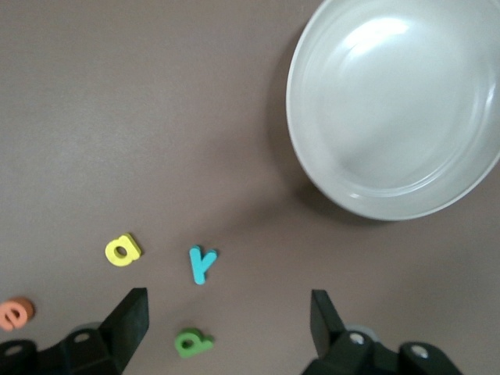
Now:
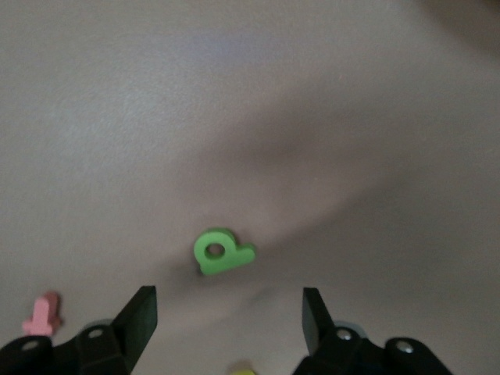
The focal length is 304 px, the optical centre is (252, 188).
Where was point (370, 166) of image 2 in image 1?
[280, 287]
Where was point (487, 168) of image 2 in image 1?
[349, 282]
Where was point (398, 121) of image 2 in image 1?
[293, 261]
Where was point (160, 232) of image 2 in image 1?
[153, 333]
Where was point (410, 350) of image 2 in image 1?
on the gripper
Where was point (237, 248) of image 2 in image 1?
[202, 341]
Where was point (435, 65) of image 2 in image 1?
[312, 230]
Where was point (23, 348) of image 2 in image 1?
on the gripper
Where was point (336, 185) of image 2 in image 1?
[260, 299]
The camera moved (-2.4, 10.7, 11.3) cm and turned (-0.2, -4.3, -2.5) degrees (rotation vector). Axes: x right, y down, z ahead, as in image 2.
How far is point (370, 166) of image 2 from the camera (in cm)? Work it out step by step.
Same point in image 1: (280, 287)
Lens distortion: small
Without the rotation = (280, 287) rotated by (0.2, 4.3, 2.5) degrees = (299, 288)
Shift in y = 288 − 166 = 122 px
Pixels from centre = 288 − 188 = 100 px
Depth = (focal length × move down − pixels from centre × move ahead) ÷ shift = (304 × 10.7 − 100 × 11.3) ÷ 122 = (3252.8 − 1130) ÷ 122 = 2122.8 ÷ 122 = 17.4 cm
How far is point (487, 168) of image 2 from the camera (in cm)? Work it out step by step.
Same point in image 1: (349, 282)
Lens distortion: small
Without the rotation = (349, 282) rotated by (0.2, 4.3, 2.5) degrees = (370, 288)
Shift in y = 288 − 168 = 120 px
Pixels from centre = 288 − 188 = 100 px
Depth = (focal length × move down − pixels from centre × move ahead) ÷ shift = (304 × 10.7 − 100 × 11.3) ÷ 120 = (3252.8 − 1130) ÷ 120 = 2122.8 ÷ 120 = 17.7 cm
